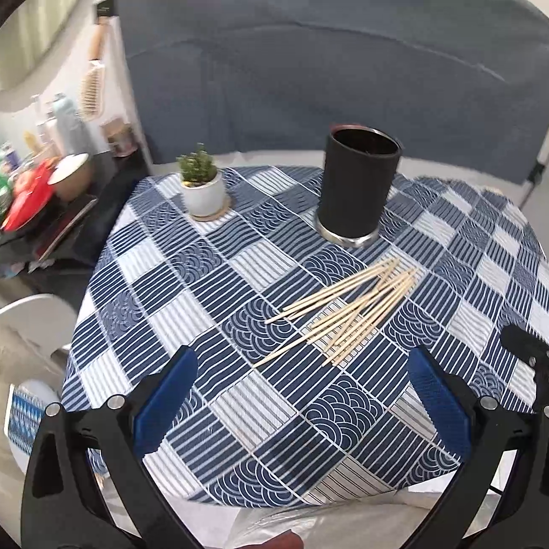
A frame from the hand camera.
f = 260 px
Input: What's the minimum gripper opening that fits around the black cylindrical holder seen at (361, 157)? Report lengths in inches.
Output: 3.7in
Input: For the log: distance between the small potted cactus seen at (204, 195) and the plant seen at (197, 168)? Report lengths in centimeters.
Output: 4.6cm
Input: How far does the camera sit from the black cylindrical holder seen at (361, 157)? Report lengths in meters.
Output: 0.290m
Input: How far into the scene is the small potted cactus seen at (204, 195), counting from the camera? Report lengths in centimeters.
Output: 38.3cm
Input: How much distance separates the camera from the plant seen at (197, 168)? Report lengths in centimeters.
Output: 36.6cm
